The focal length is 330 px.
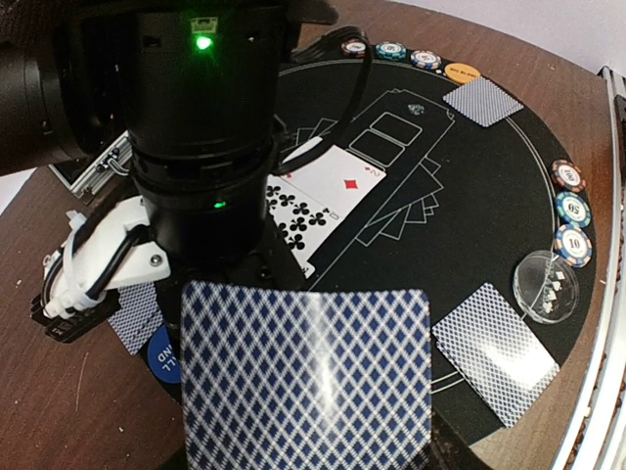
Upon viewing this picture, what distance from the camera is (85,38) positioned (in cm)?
6.0

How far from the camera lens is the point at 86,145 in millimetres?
82

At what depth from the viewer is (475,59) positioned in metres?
0.384

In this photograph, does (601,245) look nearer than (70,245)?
No

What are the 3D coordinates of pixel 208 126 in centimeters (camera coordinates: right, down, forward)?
(-3.4, -3.5, 9.0)

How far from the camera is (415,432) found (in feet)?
0.221

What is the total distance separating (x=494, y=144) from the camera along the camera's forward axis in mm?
297

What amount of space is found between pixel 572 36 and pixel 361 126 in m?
0.448

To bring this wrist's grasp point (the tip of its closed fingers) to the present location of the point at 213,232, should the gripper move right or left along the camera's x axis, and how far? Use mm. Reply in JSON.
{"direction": "left", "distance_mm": 43}

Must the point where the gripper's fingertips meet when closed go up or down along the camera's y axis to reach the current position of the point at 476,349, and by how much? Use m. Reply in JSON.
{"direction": "down", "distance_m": 0.020}

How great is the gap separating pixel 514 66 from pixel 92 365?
0.624 meters

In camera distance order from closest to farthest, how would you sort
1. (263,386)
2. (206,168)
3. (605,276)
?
(263,386), (206,168), (605,276)

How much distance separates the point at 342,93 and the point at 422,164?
0.448 ft

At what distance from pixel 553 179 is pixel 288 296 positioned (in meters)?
0.318

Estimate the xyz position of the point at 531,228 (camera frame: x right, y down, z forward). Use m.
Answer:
(0.183, -0.014, 0.247)

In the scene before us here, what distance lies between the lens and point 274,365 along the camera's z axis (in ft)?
0.218

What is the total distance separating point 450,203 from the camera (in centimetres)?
26.7

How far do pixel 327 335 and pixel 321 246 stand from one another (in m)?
0.189

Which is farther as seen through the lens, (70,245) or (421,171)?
(421,171)

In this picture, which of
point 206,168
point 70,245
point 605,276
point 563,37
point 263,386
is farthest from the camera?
point 563,37

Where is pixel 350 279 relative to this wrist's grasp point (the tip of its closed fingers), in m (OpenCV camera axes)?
(0.020, -0.027, 0.150)

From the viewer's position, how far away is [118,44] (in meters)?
0.069

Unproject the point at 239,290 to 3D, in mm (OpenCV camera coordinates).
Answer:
(-18, 10, 69)

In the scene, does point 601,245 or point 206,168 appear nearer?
point 206,168

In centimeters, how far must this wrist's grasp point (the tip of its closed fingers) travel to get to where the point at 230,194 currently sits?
8.0

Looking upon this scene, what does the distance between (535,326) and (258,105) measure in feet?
0.779

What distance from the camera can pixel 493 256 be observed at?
240mm
